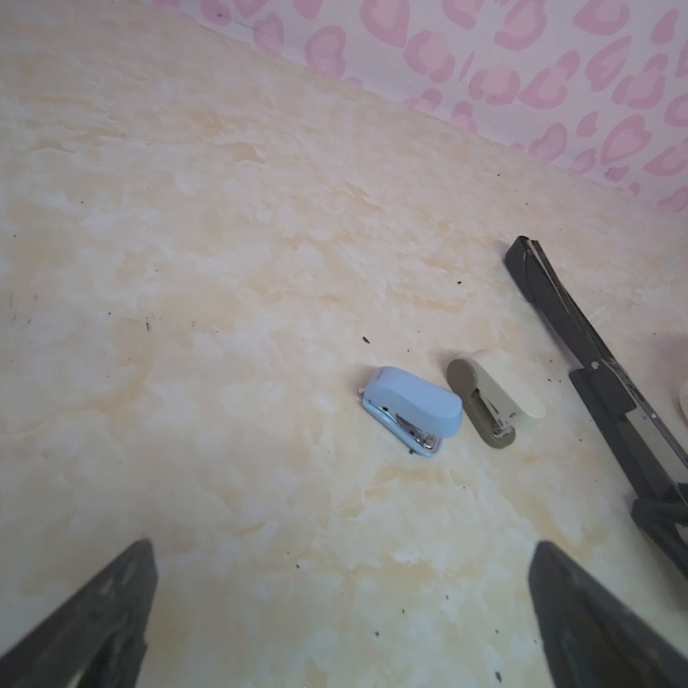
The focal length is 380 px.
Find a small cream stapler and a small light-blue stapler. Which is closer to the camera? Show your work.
Small cream stapler: at (504, 405), depth ≈ 26.4 cm
Small light-blue stapler: at (416, 407), depth ≈ 22.9 cm
Compare the depths: 22.9 < 26.4
Closer: small light-blue stapler
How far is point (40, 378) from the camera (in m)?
0.200
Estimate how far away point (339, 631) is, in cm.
18.5
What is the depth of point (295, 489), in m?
0.214
